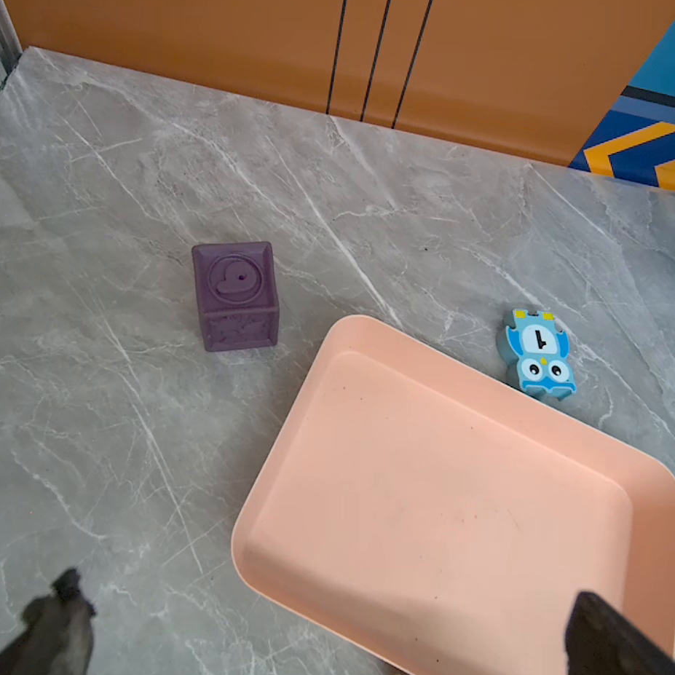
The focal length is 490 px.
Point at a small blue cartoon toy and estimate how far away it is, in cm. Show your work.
Location: (535, 345)
Edge pixels: (504, 358), (569, 349)
Size in the image = √((569 - 504)² + (358 - 349)²) = 66 px
True size ≈ 5.3 cm
Distance from the camera = focal length · true size / size in the image = 490 · 5.3 / 66 = 39.3 cm
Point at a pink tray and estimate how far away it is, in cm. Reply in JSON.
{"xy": [438, 509], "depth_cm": 34.5}
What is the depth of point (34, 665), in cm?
7.5
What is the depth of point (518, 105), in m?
0.489
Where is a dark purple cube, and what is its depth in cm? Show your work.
Location: (234, 269)
Edge pixels: (196, 299), (275, 291)
Size in the image = √((275 - 196)² + (299 - 291)²) = 79 px
True size ≈ 5.3 cm
Distance from the camera = focal length · true size / size in the image = 490 · 5.3 / 79 = 32.9 cm
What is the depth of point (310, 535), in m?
0.325
